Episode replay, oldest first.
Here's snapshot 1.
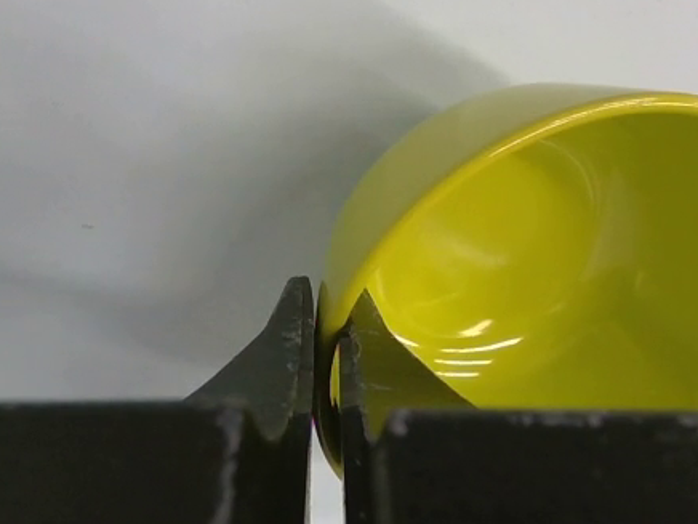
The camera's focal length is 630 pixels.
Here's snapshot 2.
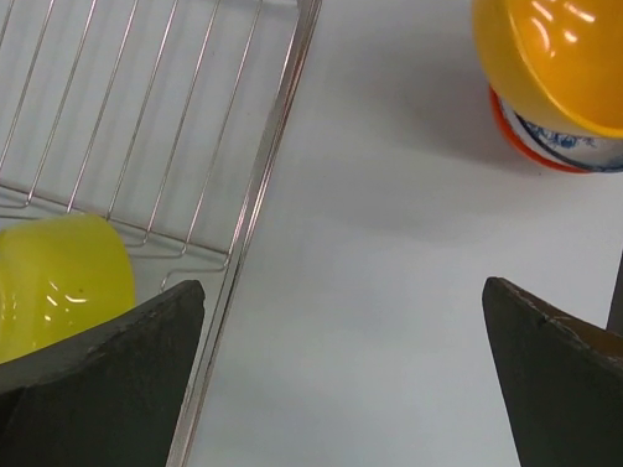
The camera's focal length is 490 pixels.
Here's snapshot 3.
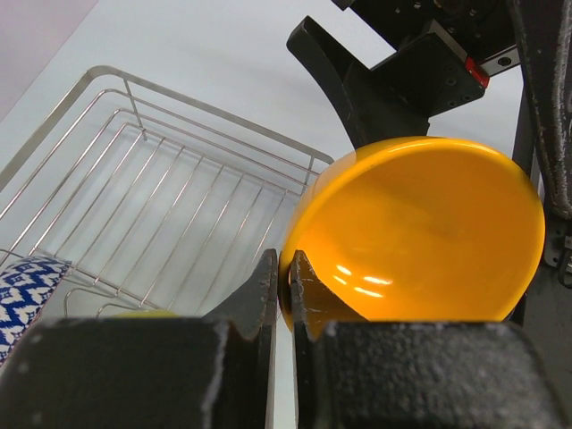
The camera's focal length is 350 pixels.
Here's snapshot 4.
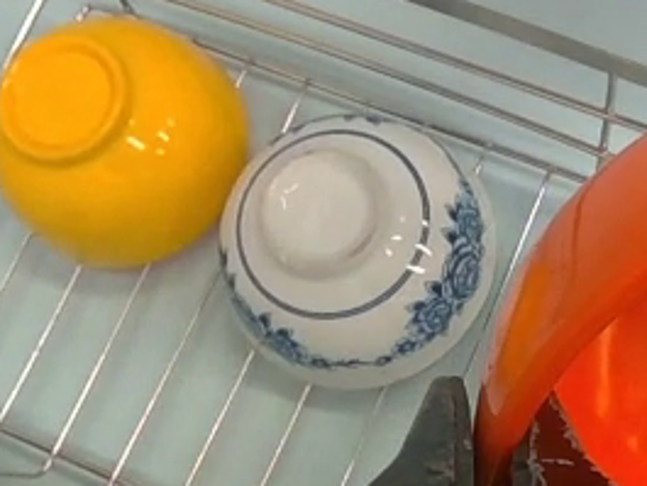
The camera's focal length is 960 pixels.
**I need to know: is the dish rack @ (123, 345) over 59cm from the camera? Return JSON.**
{"estimate": false}

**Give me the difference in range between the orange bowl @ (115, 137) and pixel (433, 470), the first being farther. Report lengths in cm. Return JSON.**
{"estimate_cm": 29.6}

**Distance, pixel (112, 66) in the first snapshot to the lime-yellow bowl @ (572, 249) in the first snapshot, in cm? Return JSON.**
{"estimate_cm": 12.9}

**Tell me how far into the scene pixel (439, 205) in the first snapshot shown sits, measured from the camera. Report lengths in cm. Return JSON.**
{"estimate_cm": 16.0}

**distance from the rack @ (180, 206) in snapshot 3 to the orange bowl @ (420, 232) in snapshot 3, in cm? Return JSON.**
{"estimate_cm": 33.3}

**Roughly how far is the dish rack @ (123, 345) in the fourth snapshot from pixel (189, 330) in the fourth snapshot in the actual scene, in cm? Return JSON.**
{"estimate_cm": 3.2}

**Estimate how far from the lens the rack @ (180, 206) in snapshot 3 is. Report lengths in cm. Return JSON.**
{"estimate_cm": 44.6}

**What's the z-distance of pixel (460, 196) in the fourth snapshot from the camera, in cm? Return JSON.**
{"estimate_cm": 37.7}

